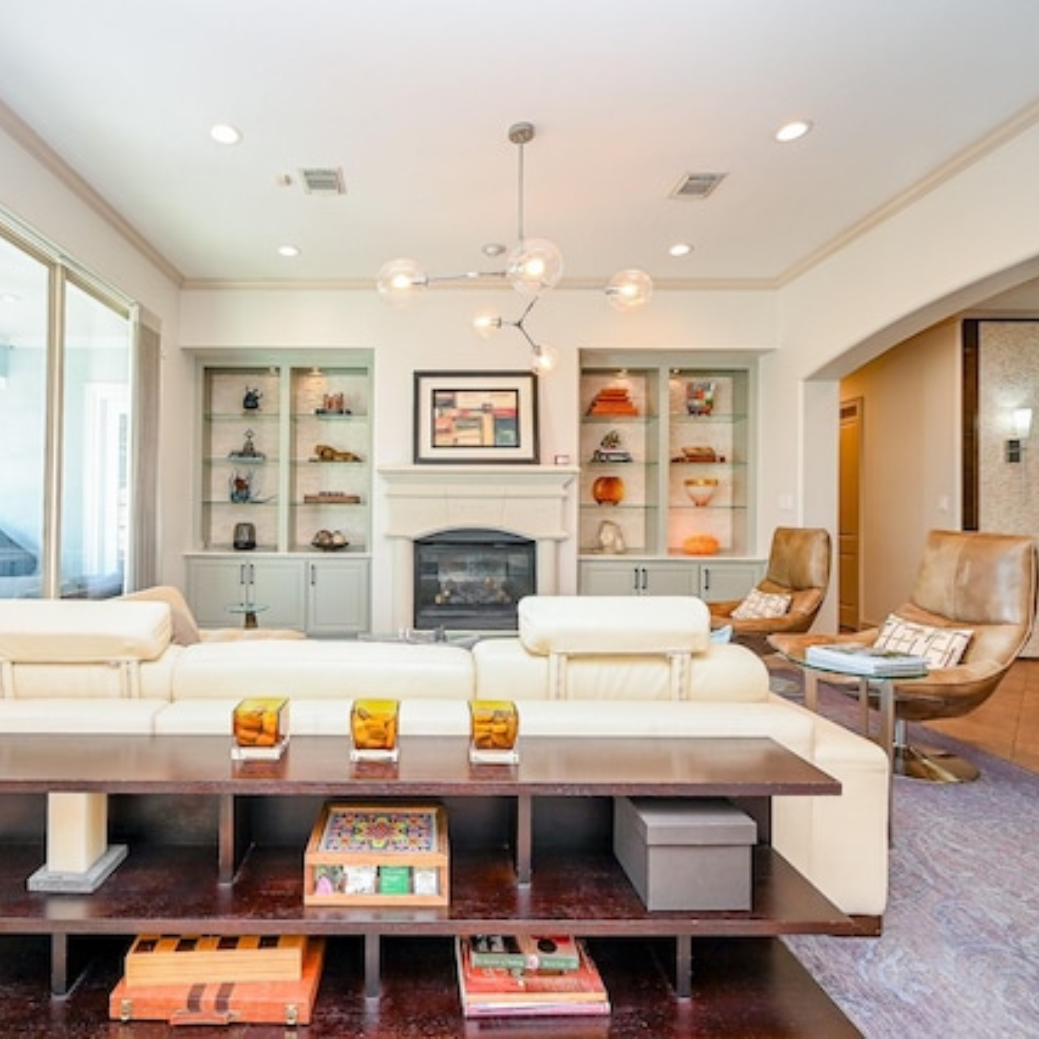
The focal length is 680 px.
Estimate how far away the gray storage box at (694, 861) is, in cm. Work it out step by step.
Endpoints: (612, 843), (757, 843)
Physical span ≈ 25.8 cm
Span in the image = 757 − 612 = 145 px
Depth = focal length × physical span / span in the image = 680 × 25.8 / 145 = 121.0 cm
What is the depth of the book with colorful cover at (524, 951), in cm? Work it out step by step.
Endpoints: (468, 953), (581, 954)
Physical span ≈ 21.4 cm
Span in the image = √((581 − 468)² + (954 − 953)²) = 113 px
Depth = focal length × physical span / span in the image = 680 × 21.4 / 113 = 128.8 cm
